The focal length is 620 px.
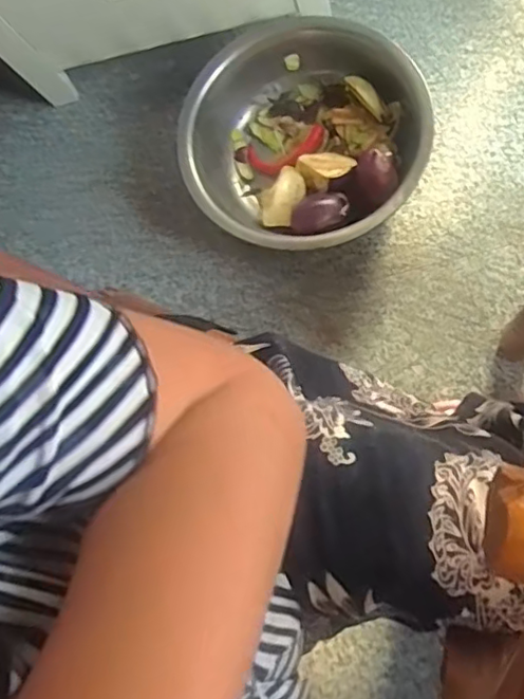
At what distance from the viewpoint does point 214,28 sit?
2.816 ft

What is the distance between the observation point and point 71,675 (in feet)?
0.63

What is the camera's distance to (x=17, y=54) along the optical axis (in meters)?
0.87

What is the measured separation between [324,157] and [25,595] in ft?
2.43

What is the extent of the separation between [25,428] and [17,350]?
23 millimetres

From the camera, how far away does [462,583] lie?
15.43 inches

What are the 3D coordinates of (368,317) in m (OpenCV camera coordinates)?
(0.151, -0.051, 0.858)

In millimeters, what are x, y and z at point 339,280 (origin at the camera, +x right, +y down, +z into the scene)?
(113, -104, 874)

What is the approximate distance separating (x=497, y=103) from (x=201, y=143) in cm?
44.7

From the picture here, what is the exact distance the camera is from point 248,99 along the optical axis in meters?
0.90

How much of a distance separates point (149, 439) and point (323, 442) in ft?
0.70

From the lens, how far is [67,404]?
0.22 meters

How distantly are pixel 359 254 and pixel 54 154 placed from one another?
50.7cm

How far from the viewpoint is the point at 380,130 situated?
844 millimetres

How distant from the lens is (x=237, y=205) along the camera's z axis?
91.1 centimetres

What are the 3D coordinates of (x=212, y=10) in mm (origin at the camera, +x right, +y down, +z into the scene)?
(-70, -479, 824)

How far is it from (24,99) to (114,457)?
951 mm

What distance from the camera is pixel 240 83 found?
88.3 centimetres
